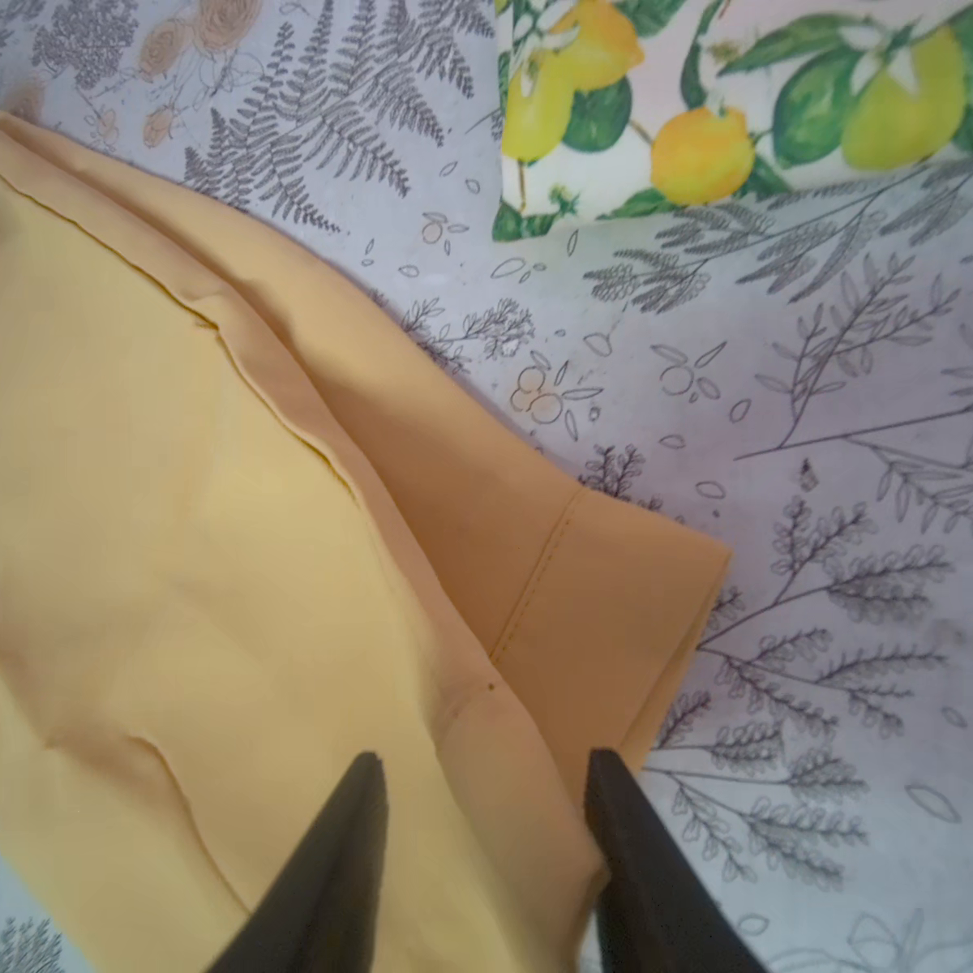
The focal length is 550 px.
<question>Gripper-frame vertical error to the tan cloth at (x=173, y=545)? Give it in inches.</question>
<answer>1.0 in down</answer>
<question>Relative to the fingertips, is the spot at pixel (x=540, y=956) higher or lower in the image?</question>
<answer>lower</answer>
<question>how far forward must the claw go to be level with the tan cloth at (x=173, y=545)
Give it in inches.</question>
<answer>4.3 in</answer>
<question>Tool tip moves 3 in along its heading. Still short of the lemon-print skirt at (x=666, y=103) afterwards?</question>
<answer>yes</answer>
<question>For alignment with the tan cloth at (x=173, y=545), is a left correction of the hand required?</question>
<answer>yes</answer>
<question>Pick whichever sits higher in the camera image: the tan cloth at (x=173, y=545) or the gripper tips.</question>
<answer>the tan cloth at (x=173, y=545)</answer>
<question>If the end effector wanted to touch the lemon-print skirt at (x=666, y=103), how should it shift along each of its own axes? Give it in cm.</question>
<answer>4.3 cm right / 10.5 cm up / 9.6 cm forward</answer>
